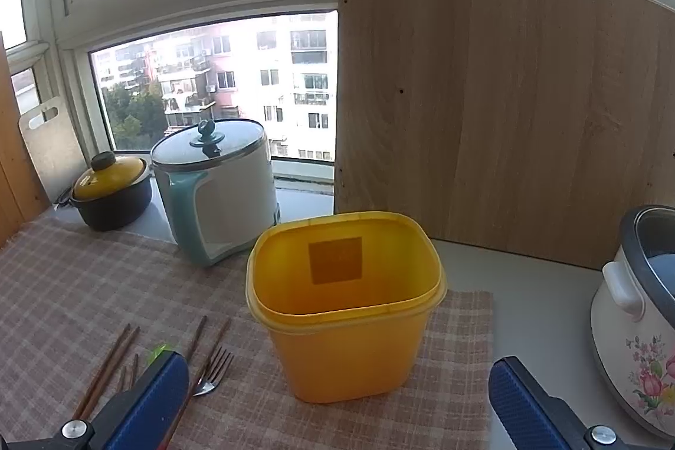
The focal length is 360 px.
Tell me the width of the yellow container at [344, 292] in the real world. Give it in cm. About 13.4 cm, judging by the image.
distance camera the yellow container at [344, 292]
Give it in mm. Looks like 366 mm.
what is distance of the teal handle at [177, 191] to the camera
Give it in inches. Depth: 15.5 in.
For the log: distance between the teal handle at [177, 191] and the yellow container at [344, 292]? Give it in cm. About 22.6 cm apart.
